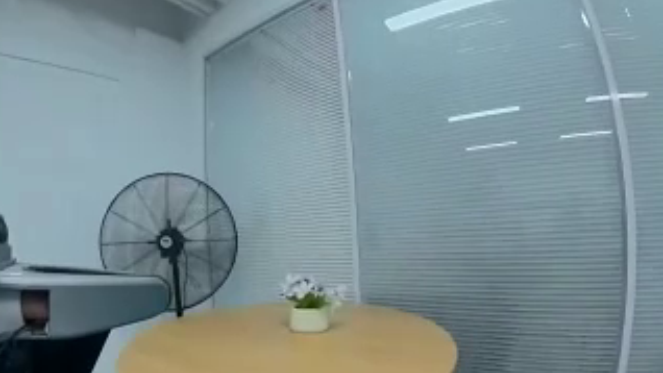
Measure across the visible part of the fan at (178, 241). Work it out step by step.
True size ≈ 76.1 cm
Edge pixels: (116, 200), (227, 273)
Apparent size = sqrt((227 - 116)^2 + (273 - 200)^2) = 133 px
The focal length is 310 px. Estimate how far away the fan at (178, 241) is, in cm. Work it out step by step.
Distance = focal length * true size / apparent size = 310 * 76.1 / 133 = 177.4 cm
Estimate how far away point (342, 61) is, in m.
1.448
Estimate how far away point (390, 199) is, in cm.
133.6
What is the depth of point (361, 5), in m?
1.372
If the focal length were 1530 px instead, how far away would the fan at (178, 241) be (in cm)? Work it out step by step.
Distance = focal length * true size / apparent size = 1530 * 76.1 / 133 = 875.4 cm
